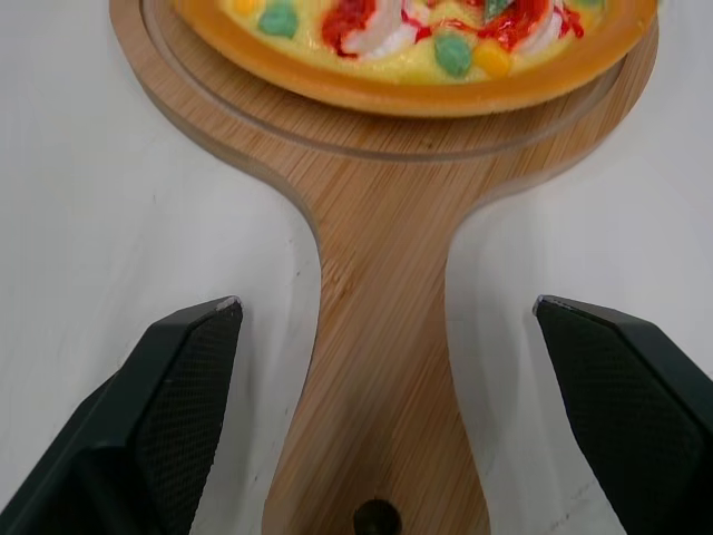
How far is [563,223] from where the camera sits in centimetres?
13.1

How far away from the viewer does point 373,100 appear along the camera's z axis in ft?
0.36

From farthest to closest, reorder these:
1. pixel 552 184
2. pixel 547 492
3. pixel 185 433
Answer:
1. pixel 552 184
2. pixel 547 492
3. pixel 185 433

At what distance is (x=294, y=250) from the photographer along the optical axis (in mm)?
122

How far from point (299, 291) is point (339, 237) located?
0.066ft

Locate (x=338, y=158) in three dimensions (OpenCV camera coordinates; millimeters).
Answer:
(-5, -30, 119)

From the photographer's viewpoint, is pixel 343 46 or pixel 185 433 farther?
pixel 343 46

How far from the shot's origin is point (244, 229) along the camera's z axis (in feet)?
0.40

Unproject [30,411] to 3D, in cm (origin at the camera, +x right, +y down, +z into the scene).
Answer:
(-7.4, 3.2, 9.8)

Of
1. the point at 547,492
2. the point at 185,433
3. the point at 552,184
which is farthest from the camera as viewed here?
the point at 552,184

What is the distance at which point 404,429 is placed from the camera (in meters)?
0.09

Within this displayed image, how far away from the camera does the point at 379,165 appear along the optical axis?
119 millimetres

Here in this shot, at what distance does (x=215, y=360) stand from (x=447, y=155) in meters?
0.08

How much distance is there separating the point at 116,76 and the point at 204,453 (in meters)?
0.13

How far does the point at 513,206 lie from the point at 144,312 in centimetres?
10.8

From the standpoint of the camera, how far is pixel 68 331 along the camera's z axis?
0.345 ft

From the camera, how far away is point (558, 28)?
12.1cm

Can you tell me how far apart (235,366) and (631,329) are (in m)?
0.08

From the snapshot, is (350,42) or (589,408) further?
(350,42)

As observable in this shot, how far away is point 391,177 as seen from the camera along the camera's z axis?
11.7cm

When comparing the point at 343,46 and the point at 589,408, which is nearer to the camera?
the point at 589,408

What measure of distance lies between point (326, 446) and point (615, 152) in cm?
13.2

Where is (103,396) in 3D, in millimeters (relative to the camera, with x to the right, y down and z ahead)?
(-36, 18, 61)
